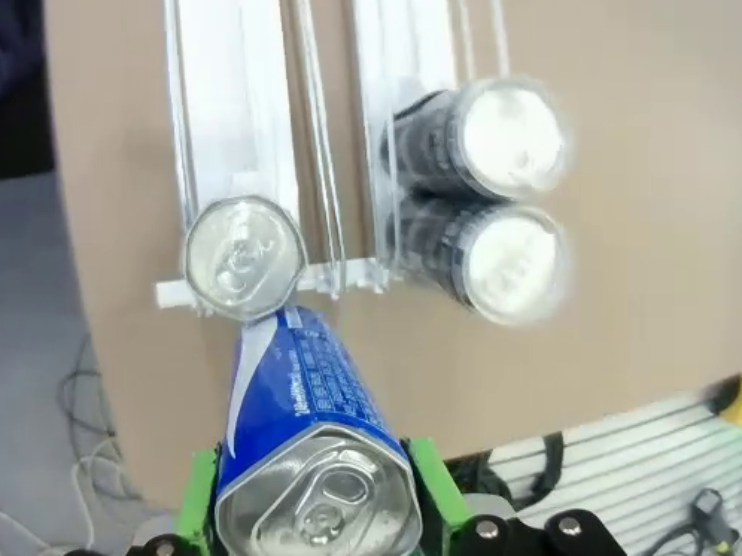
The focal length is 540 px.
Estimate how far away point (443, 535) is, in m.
0.106
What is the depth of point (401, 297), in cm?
38.3
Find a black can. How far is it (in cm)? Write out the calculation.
Location: (496, 257)
Edges: (472, 307), (483, 203)
Size in the image = √((483 − 472)² + (307 − 203)²) = 105 px
Actual size ≈ 4.7 cm
Distance from the camera = focal length × actual size ÷ size in the image = 540 × 4.7 ÷ 105 = 24.2 cm
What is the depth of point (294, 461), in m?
0.115
